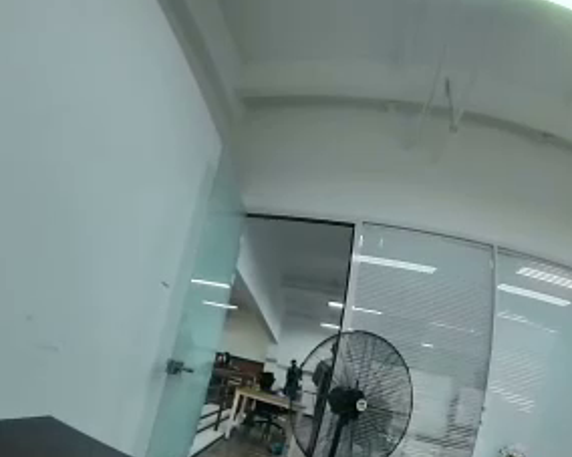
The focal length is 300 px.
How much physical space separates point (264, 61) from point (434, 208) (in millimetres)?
2027

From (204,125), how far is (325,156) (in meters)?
1.532

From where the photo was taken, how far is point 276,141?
10.587ft

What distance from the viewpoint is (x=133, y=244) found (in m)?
1.158

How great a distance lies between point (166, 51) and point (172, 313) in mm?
1340

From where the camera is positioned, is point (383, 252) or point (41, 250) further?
point (383, 252)

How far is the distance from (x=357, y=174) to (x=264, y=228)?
3.306ft

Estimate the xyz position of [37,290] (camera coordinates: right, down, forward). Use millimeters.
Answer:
(-686, 140, 656)

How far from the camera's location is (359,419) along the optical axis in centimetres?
159.8

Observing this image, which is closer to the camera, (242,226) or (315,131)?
(242,226)

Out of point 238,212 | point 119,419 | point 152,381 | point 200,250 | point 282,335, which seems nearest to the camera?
point 119,419

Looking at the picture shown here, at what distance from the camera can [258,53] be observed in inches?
114.70

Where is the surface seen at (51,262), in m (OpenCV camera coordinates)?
(-0.668, 0.063, 0.713)

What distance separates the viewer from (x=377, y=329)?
8.157 ft

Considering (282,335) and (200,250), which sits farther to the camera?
(282,335)

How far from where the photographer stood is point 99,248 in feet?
3.091

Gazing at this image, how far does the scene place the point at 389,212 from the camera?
2881 millimetres

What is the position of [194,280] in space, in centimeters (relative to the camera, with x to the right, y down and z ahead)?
(-54.0, 30.3, 177.1)

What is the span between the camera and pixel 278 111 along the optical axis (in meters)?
3.386

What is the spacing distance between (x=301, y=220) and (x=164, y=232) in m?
1.662

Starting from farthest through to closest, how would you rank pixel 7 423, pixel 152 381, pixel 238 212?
pixel 238 212, pixel 152 381, pixel 7 423

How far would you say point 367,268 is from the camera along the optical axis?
268.7 cm

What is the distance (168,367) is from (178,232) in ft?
2.368
